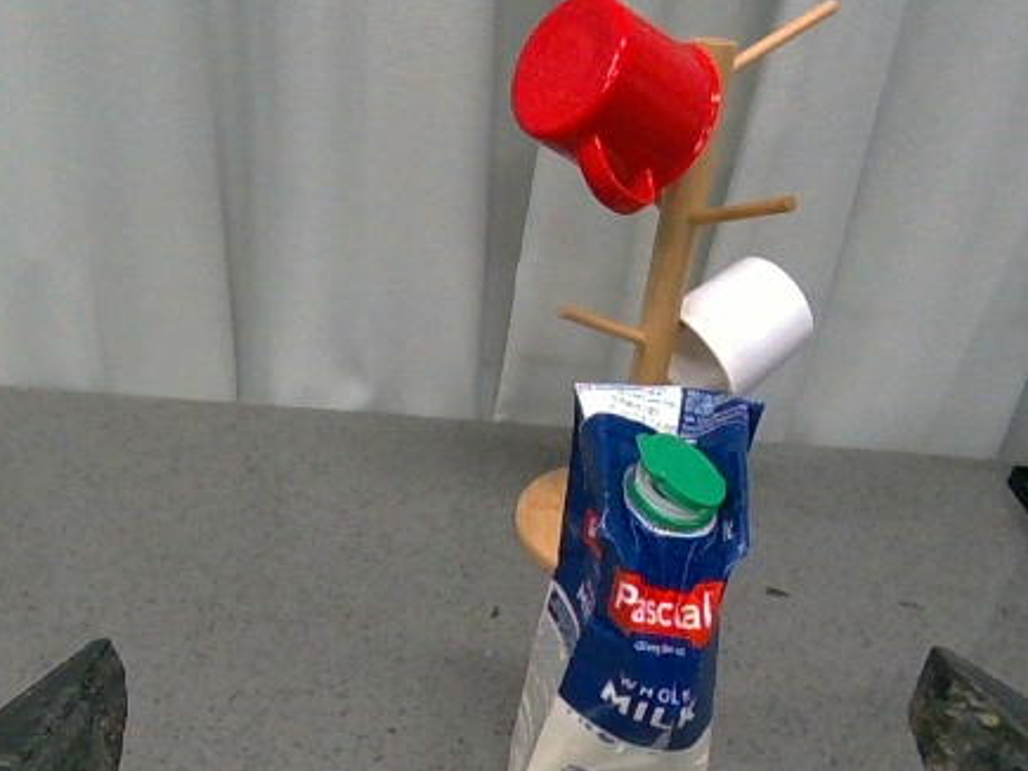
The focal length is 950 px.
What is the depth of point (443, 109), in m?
0.598
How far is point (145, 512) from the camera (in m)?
0.599
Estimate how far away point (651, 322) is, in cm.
51.6
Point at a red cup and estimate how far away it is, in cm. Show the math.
Location: (622, 98)
Edges: (542, 23), (690, 162)
Span in the image = √((690 - 542)² + (162 - 23)²) = 203 px
Actual span ≈ 9.1 cm
Distance = focal length · actual span / span in the image = 950 · 9.1 / 203 = 42.6 cm
